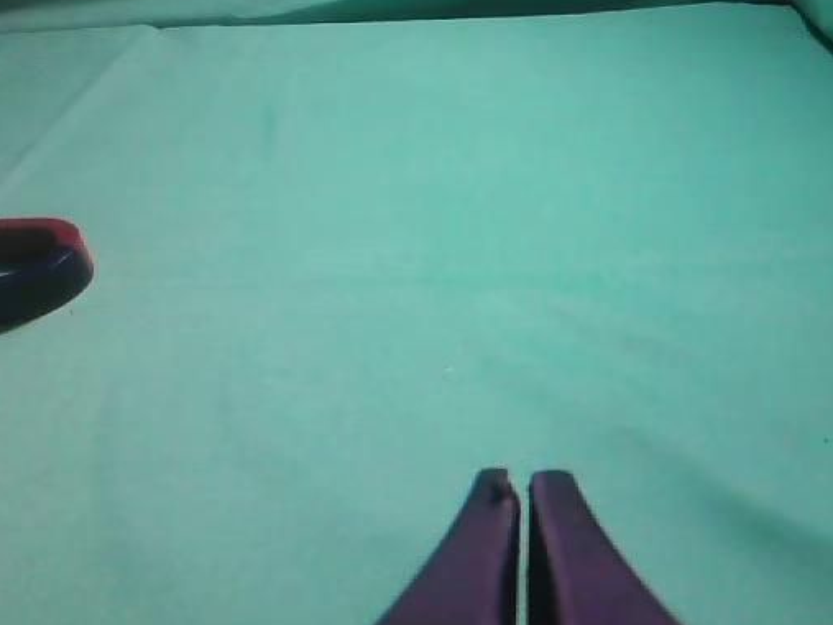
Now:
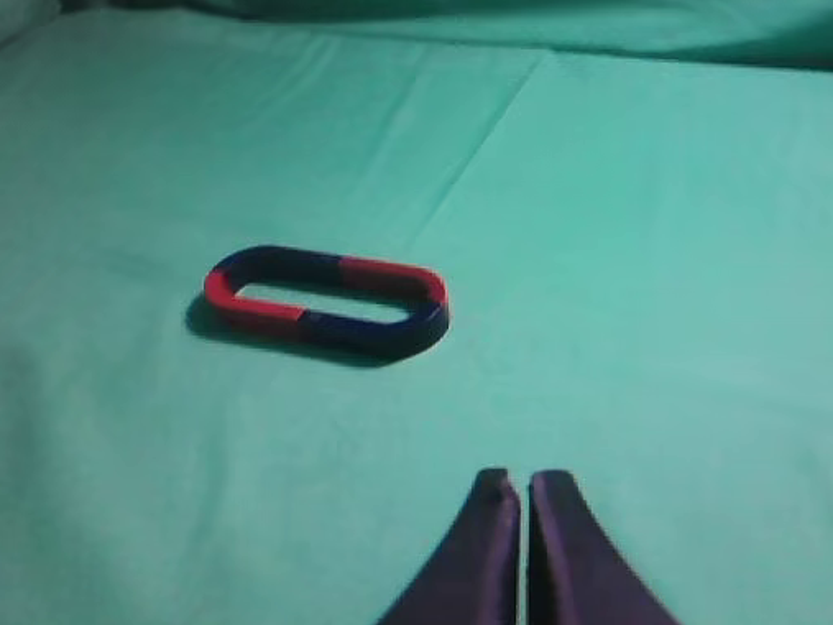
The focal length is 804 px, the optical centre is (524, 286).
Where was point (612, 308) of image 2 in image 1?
[228, 234]
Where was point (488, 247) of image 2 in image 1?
[74, 203]
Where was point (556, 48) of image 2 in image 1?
[156, 24]
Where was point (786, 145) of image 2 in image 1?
[408, 76]
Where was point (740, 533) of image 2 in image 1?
[380, 402]
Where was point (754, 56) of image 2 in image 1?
[372, 13]
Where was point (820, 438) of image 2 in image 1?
[459, 301]
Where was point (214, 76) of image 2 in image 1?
out of view
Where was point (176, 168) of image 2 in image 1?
out of view
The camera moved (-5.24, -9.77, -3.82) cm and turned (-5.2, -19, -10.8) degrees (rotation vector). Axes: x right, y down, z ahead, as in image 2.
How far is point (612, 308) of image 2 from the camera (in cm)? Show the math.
Match in image 1: (228, 234)
Lens distortion: small
With the camera's turn undone = (228, 234) rotated by (5.2, 19, 10.8) degrees = (525, 137)
Shift in y = 137 - 308 = -171 px
Pixels from centre = 137 - 286 = -149 px
Depth = (focal length * move down - pixels from centre * move ahead) / shift = (804 * (-9.77) - (-149) * (-3.82)) / (-171) = (-7855.08 - 569.18) / (-171) = -8424.26 / (-171) = 49.3 cm
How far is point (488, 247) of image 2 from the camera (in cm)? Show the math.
Match in image 1: (74, 203)
Lens distortion: small
With the camera's turn undone = (74, 203) rotated by (5.2, 19, 10.8) degrees = (400, 90)
Shift in y = 90 - 247 = -157 px
Pixels from centre = 90 - 286 = -196 px
Depth = (focal length * move down - pixels from centre * move ahead) / shift = (804 * (-9.77) - (-196) * (-3.82)) / (-157) = (-7855.08 - 748.72) / (-157) = -8603.8 / (-157) = 54.8 cm
